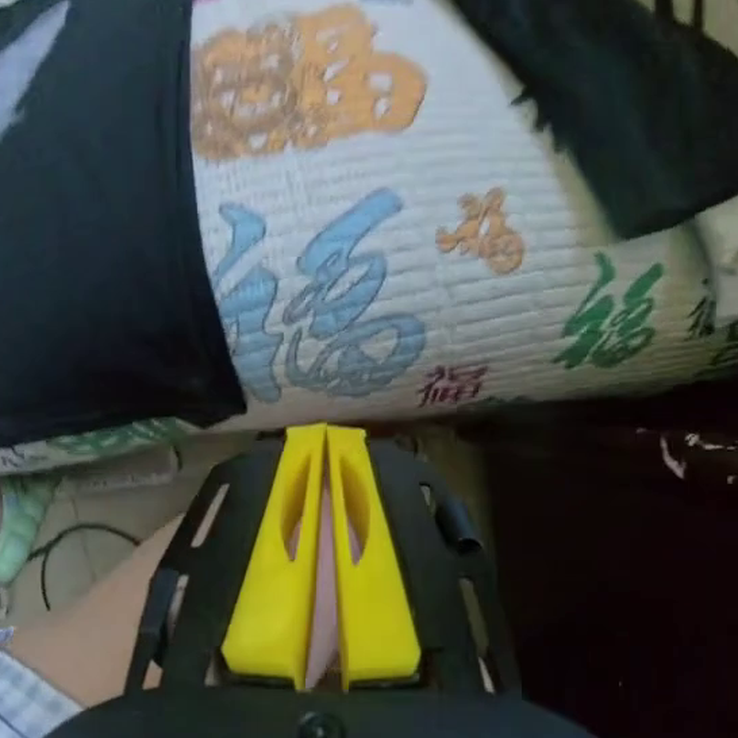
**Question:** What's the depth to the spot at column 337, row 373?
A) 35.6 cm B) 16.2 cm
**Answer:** B

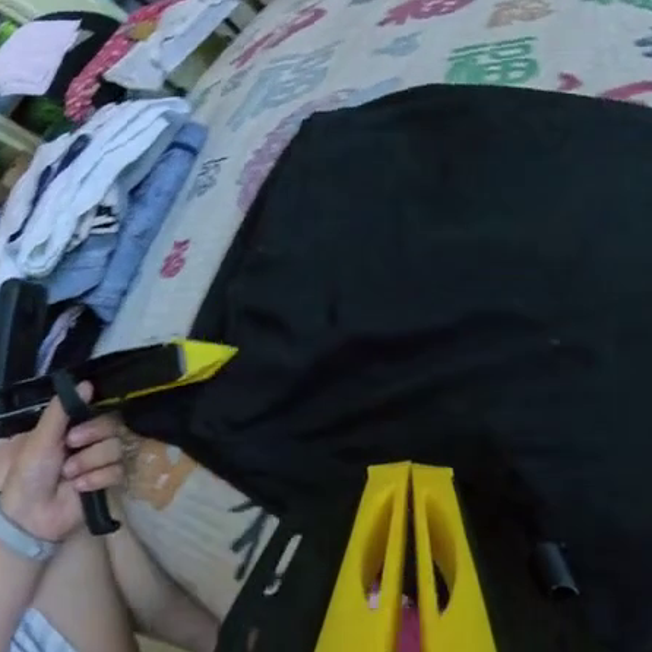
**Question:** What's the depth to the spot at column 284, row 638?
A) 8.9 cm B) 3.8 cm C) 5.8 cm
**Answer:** C

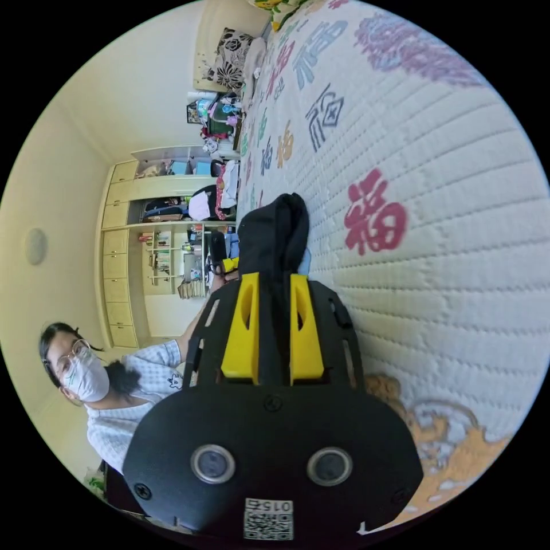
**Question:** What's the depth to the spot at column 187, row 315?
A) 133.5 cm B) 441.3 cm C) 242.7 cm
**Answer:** C

